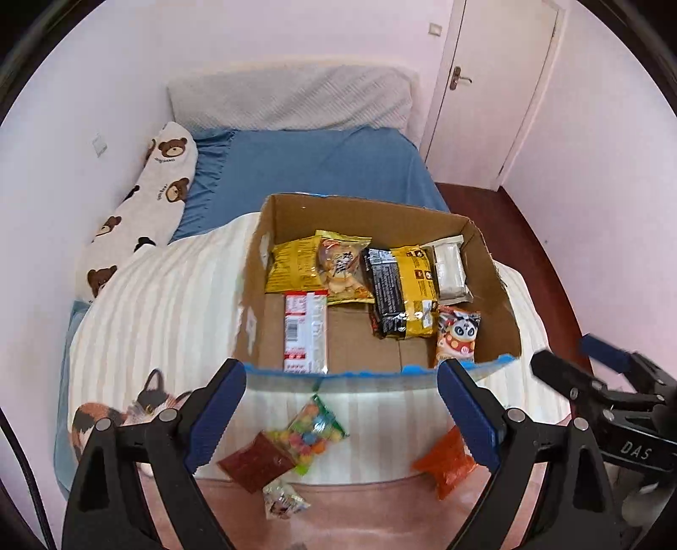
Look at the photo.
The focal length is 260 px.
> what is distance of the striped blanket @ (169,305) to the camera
Around 0.330 meters.
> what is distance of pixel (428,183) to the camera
Around 1.130 meters.
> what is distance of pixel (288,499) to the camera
Around 0.240 meters.
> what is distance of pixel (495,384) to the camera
Around 0.324 meters.
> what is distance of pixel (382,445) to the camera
Around 0.290 meters.
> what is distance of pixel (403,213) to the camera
Around 0.367 meters.
